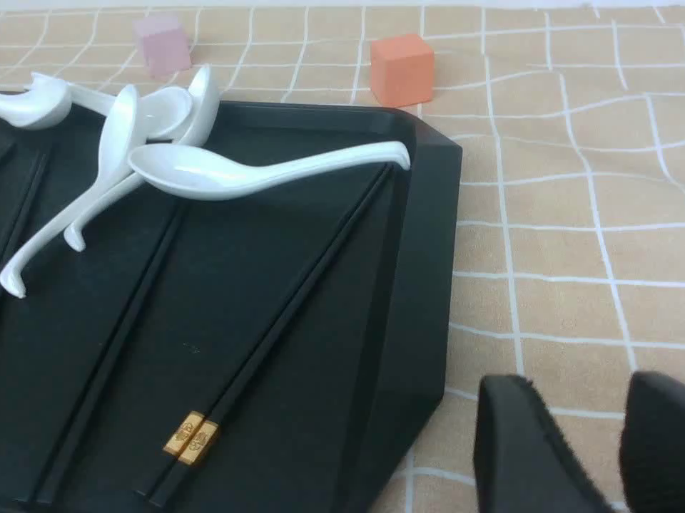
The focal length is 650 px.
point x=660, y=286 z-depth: 308 mm
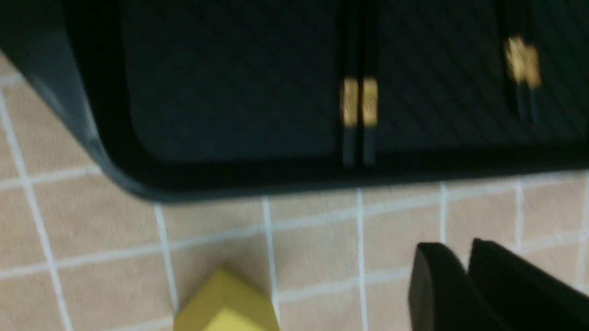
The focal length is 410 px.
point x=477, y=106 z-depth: 217 mm
